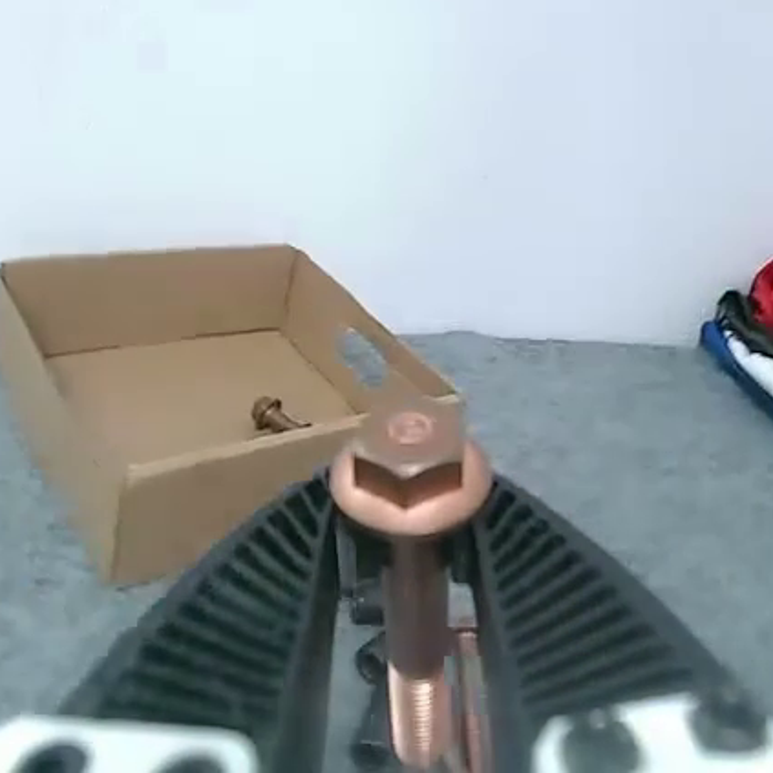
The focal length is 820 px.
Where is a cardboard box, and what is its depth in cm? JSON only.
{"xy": [178, 499], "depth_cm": 35.1}
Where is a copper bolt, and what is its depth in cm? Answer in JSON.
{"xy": [410, 591], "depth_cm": 12.0}
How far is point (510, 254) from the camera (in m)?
0.661
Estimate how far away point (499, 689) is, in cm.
8.3
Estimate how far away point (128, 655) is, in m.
0.082
